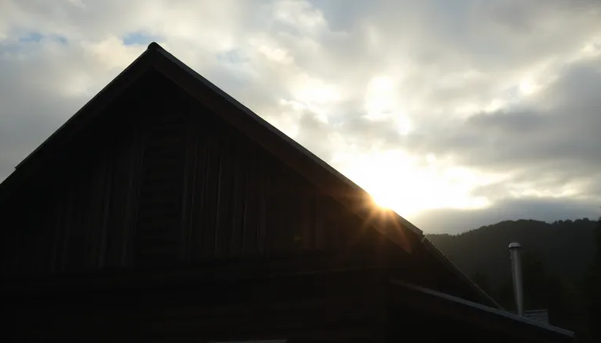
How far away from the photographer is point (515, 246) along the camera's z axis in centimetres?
1851

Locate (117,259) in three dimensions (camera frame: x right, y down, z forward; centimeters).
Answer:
(-292, 141, 921)

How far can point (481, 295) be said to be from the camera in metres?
11.6

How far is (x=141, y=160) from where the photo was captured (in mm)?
9672

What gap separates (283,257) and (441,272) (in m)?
3.23

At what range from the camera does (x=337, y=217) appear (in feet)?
26.5

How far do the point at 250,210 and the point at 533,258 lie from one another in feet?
197

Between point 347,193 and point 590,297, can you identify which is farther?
point 590,297

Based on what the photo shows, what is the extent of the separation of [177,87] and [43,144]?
2.47 meters

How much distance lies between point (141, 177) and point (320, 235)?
3.35m

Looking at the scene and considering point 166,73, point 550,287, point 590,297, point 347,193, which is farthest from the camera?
point 550,287

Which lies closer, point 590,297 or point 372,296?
point 372,296

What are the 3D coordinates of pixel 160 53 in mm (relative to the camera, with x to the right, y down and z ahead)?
(-2295, -1932, 9467)

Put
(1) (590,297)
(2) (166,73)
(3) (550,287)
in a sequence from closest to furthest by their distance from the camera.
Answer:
(2) (166,73)
(1) (590,297)
(3) (550,287)

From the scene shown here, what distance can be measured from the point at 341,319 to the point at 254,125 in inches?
120

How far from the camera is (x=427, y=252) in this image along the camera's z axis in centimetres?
792

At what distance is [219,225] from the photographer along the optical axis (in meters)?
8.74

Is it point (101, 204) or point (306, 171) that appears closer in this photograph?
point (306, 171)

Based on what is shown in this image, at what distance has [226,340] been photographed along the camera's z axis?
27.4 feet

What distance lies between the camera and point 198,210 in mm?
8958

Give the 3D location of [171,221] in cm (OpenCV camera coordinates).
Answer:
(-204, 80, 912)

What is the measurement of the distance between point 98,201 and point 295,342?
4.20 meters

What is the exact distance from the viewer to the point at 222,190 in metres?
8.89
